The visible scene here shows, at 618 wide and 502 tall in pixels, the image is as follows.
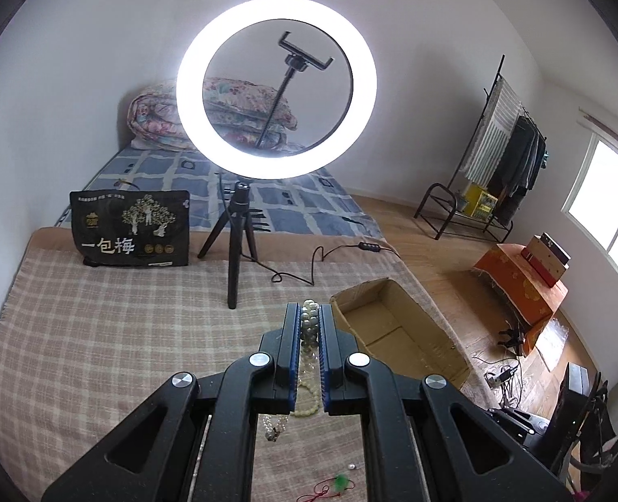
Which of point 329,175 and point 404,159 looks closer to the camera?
point 329,175

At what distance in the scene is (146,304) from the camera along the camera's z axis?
0.341 m

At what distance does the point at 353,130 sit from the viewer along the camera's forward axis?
316mm

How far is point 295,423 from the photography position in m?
0.275

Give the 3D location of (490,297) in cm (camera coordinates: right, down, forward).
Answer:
(125.2, 33.0, 137.3)

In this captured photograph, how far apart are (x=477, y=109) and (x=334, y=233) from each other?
87.56 inches

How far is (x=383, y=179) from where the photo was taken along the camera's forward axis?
1.965 meters

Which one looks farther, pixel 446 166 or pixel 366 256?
pixel 446 166

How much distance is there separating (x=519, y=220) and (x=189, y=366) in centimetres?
341.2

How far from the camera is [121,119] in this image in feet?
2.319

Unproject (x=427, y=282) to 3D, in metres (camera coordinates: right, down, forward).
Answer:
(0.661, 0.178, 1.280)

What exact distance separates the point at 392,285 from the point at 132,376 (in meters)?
0.488

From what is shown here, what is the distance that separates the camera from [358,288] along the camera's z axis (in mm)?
450

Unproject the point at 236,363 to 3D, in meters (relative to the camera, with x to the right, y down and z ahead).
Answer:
(-0.025, 0.038, 0.077)

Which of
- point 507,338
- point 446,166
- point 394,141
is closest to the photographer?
point 507,338

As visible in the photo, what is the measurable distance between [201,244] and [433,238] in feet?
5.864

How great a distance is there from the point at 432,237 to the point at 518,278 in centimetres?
79.1

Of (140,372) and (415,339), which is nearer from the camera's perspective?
(140,372)

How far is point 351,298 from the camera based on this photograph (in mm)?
452

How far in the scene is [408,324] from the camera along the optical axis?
1.519ft

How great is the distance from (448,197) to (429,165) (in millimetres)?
347

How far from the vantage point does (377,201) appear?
2.035m

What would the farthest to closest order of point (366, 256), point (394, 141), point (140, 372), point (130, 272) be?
1. point (394, 141)
2. point (366, 256)
3. point (130, 272)
4. point (140, 372)
